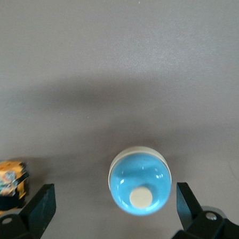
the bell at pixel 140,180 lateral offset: right 21 mm
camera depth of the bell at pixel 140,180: 182 mm
